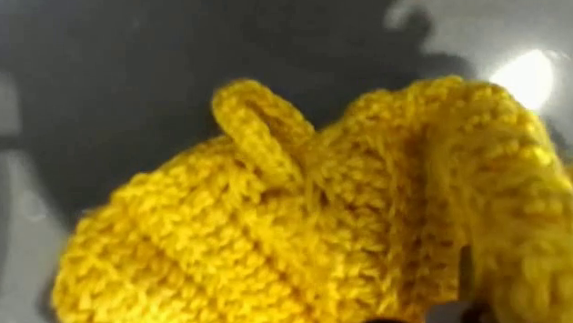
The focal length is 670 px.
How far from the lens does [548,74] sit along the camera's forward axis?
24.6cm

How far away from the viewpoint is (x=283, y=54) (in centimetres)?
23.8

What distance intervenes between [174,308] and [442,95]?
0.104 meters

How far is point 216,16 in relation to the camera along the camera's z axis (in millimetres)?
234

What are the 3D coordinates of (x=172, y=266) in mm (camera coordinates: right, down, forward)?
(-35, 33, 213)

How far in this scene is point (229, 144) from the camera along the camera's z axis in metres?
0.218

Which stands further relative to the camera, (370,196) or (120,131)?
(120,131)

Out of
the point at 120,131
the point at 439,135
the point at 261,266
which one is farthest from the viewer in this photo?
the point at 120,131

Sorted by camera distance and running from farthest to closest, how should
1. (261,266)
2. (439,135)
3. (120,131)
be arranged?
(120,131)
(261,266)
(439,135)

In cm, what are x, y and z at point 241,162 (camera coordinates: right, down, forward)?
(-1.3, 0.1, 21.2)

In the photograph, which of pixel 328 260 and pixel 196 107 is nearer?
pixel 328 260

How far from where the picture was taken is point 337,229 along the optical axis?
190 millimetres

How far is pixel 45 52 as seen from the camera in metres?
0.232

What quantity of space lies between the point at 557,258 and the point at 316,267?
8.7cm

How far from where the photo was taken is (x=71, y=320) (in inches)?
8.60

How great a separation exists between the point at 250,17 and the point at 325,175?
0.230 ft

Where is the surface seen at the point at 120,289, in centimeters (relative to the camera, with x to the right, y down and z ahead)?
(-5.0, 4.0, 21.2)

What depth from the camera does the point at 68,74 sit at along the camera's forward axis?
233 millimetres

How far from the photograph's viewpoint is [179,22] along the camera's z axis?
23.4 cm

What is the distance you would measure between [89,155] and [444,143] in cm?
12.6

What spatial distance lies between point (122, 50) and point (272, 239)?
8.2 centimetres

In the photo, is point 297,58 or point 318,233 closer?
point 318,233

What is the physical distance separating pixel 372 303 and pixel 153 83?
10.7cm
